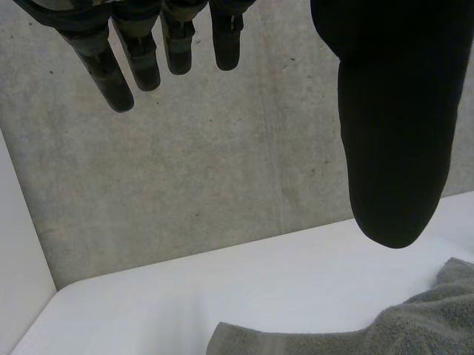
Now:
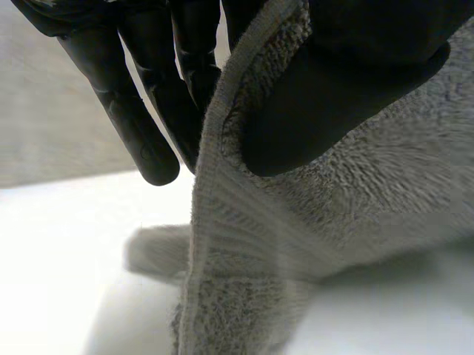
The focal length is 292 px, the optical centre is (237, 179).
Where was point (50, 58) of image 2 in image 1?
[125, 168]
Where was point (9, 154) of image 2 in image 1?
[92, 249]
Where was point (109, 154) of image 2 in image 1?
[173, 241]
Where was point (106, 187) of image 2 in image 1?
[174, 275]
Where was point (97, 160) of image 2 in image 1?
[163, 247]
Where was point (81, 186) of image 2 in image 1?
[153, 274]
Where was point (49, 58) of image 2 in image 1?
[124, 168]
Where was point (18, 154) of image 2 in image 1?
[99, 249]
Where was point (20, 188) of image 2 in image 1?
[101, 278]
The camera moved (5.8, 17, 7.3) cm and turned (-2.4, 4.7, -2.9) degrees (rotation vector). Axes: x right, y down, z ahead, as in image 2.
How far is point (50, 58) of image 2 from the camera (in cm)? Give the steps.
Same point in image 1: (125, 168)
Lens distortion: small
With the camera's turn undone = (125, 168) rotated by (2.4, -4.7, 2.9) degrees = (97, 149)
Shift in y = 149 - 58 = 91 px
Pixels from centre = 149 - 179 = -30 px
Depth = (focal length * move down - pixels from centre * move ahead) / shift = (292 * 17 - (-30) * 7.3) / 91 = (4964 - (-219)) / 91 = 5183 / 91 = 57.0 cm
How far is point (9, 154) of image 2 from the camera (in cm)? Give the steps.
Same point in image 1: (92, 249)
Lens distortion: small
With the camera's turn undone = (92, 249) rotated by (2.4, -4.7, 2.9) degrees = (59, 231)
Shift in y = 231 - 154 = 77 px
Pixels from centre = 231 - 179 = 52 px
Depth = (focal length * move down - pixels from centre * move ahead) / shift = (292 * 17 - 52 * 7.3) / 77 = (4964 - 379.6) / 77 = 4584.4 / 77 = 59.5 cm
